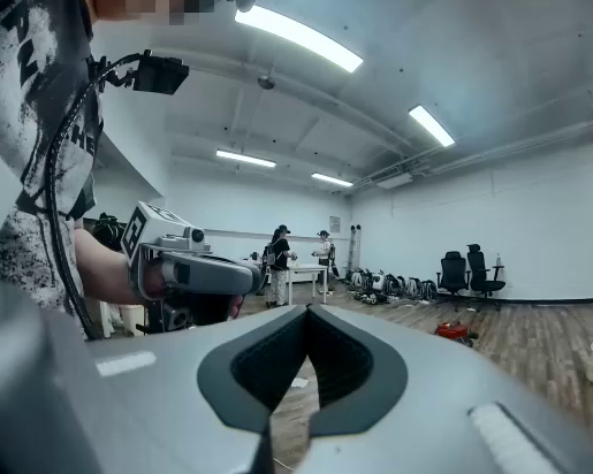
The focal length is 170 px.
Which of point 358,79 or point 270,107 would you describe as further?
point 270,107

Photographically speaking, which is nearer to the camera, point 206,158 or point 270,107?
point 270,107

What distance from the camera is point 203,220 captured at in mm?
4343

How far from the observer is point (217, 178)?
445.6cm

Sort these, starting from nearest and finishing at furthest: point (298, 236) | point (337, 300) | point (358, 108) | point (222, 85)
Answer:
point (222, 85) < point (358, 108) < point (337, 300) < point (298, 236)

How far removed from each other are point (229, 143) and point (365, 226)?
15.395 feet

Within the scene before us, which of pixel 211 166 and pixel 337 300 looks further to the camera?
pixel 211 166

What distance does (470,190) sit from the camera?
8.611 ft

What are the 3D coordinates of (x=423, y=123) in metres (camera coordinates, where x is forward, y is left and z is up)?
(1.795, -1.789, 1.593)

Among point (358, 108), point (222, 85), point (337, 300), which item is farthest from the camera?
point (337, 300)

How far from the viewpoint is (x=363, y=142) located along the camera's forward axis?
342.9 centimetres

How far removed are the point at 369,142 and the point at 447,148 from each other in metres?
1.813

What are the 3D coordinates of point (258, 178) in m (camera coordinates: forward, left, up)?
(4.939, 1.145, 1.712)

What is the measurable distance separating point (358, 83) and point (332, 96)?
0.480 m

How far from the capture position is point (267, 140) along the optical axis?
3638mm

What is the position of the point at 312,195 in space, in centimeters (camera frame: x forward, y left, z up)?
(564.7, -53.1, 140.3)

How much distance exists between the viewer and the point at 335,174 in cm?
465.8

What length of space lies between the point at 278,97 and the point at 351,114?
1.372 metres

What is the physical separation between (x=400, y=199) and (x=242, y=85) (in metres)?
4.629

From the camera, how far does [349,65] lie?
125.7 centimetres

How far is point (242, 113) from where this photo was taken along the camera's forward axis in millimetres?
2793

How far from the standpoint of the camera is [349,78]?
77.29 inches

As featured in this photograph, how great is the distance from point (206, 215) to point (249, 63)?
364.9 cm
